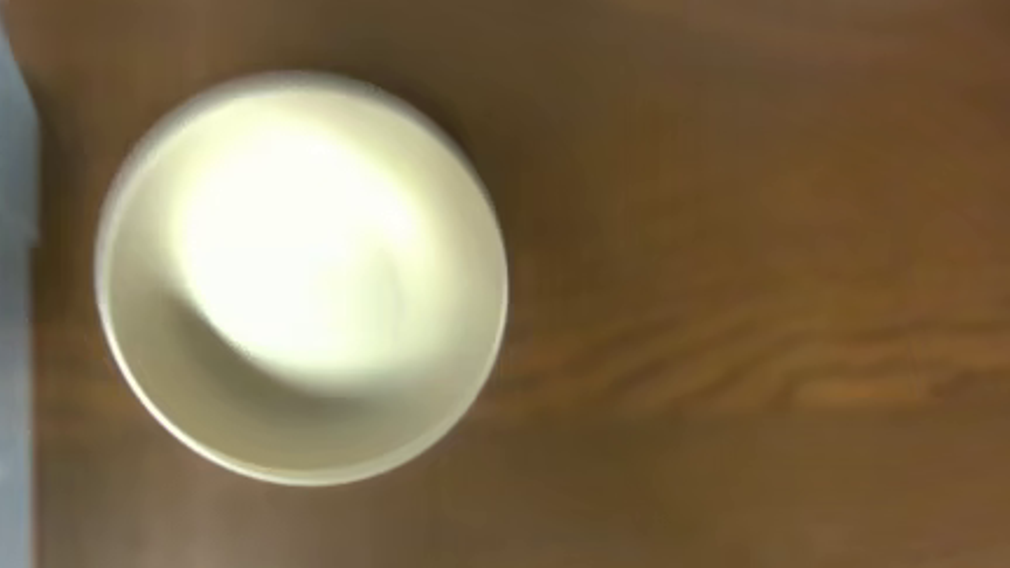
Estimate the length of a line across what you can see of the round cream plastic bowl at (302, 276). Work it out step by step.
Actual span ≈ 17.0 cm
Edge pixels: (94, 279), (508, 279)
Span in the image = 508 - 94 = 414 px
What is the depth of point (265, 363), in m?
0.370
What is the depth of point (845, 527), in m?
0.439
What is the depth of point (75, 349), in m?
0.352
